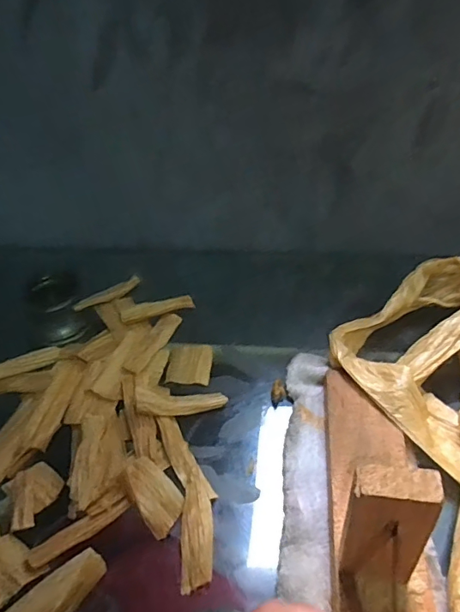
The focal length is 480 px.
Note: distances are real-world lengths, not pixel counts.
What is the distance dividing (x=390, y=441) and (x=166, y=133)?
39.0 cm

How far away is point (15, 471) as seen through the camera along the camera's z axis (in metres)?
0.380

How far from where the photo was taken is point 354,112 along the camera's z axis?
0.507 m

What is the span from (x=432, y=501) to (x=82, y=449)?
264 mm

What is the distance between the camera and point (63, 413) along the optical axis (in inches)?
16.45

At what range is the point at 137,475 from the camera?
36.7 cm

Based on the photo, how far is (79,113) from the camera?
0.521 meters

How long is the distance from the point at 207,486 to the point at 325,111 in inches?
15.28

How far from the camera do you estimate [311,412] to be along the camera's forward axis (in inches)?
16.51

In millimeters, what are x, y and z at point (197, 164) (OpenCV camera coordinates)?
(-37, -164, 560)

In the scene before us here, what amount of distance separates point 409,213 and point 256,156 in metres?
0.197

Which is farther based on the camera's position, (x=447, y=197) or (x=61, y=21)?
(x=447, y=197)

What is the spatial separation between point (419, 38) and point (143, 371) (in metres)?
0.406

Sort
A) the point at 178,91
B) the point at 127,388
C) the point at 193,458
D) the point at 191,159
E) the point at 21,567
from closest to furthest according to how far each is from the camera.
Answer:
1. the point at 21,567
2. the point at 193,458
3. the point at 127,388
4. the point at 178,91
5. the point at 191,159

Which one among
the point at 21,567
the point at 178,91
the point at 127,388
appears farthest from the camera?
the point at 178,91

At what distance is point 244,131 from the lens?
0.525 m

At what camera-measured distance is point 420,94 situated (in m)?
0.490

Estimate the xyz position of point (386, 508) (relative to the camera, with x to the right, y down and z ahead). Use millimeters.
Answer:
(81, 105, 250)

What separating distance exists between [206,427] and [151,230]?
299 mm

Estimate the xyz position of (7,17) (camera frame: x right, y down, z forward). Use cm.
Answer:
(-21.2, -27.5, 46.1)

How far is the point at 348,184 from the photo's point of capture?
561 mm

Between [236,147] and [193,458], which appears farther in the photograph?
[236,147]

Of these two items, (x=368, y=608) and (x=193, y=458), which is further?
(x=193, y=458)
